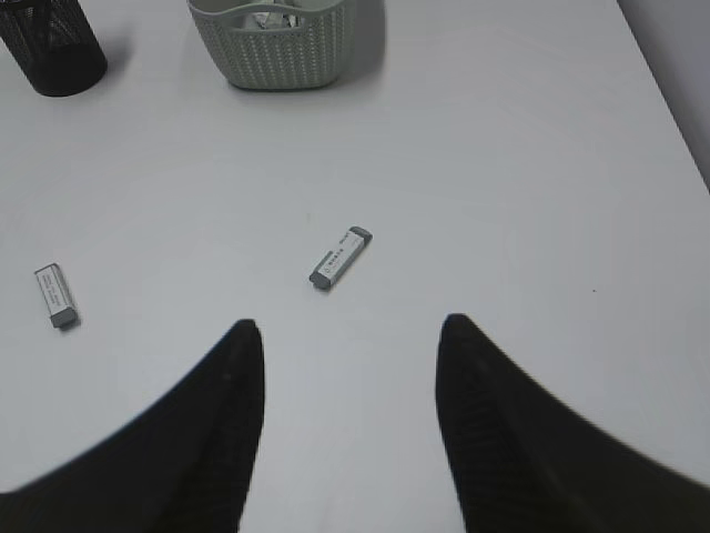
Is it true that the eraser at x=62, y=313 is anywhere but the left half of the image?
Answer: No.
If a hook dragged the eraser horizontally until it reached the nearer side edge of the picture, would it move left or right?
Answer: Left.
